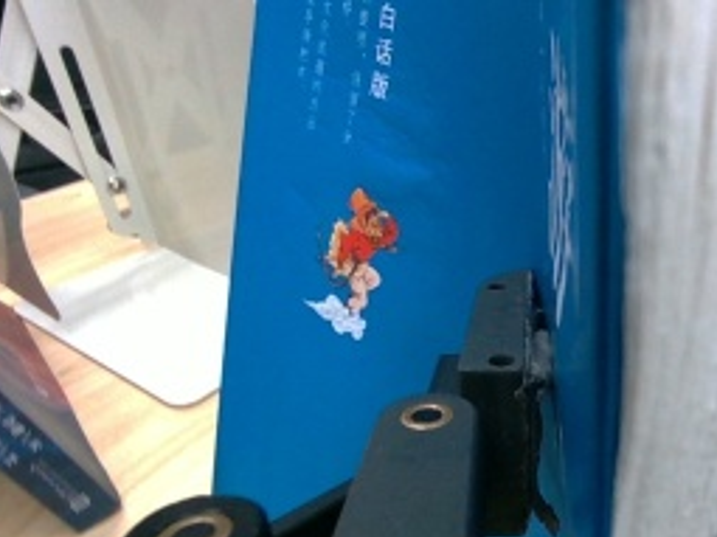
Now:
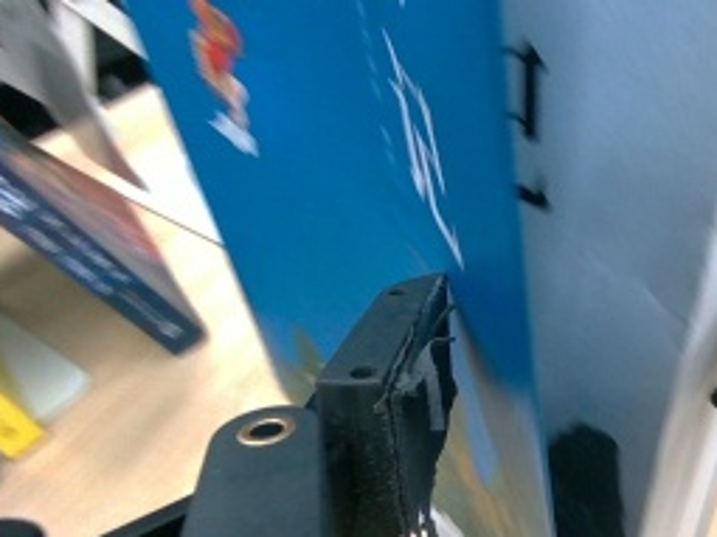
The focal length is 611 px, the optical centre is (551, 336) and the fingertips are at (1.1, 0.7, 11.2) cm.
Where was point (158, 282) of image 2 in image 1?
[70, 441]
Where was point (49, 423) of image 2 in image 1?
out of view
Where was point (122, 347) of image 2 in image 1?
out of view
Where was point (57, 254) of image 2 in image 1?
out of view
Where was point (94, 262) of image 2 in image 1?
[5, 429]
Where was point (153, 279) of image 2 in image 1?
[64, 439]
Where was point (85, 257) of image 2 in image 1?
out of view
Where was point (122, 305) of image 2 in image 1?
[29, 478]
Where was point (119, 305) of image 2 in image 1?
[26, 478]
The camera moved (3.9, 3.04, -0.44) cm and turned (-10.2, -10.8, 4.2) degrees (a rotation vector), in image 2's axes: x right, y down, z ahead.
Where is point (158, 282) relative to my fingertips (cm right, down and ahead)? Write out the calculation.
Match in image 1: (70, 441)
Lens distortion: small
Without the rotation = (70, 441) rotated by (10.2, 10.8, -4.2) degrees = (244, 352)
Parallax in x = 244 - 158 = 86 px
Pixels from centre = 244 - 551 = -307 px
Depth = (focal length · move right - pixels from centre · move ahead) / parallax = (611 · 3.9 - (-307) · (-0.44)) / 86 = (2382.9 - 135.08) / 86 = 2247.82 / 86 = 26.1 cm
Right of the camera ≈ -17.0 cm
Down from the camera ≈ -2.3 cm
Offset = (right, down, depth) - fingertips = (-17.0, -2.3, 26.1) - (1.1, 0.7, 11.2) = (-18.1, -3.0, 14.9) cm
Would closing now pinch that exact spot? no
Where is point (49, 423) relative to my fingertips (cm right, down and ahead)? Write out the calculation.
Match in image 1: out of view, so can't triangulate
Estimated depth ≈ 24.3 cm
Right of the camera ≈ -20.2 cm
Down from the camera ≈ 3.5 cm
Offset = (right, down, depth) - fingertips = (-20.2, 3.5, 24.3) - (1.1, 0.7, 11.2) = (-21.3, 2.8, 13.1) cm
Would closing now pinch that exact spot? no
